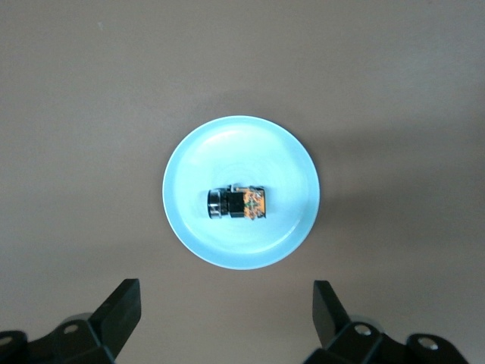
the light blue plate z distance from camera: 35.2 centimetres.
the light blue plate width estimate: 18.5 centimetres.
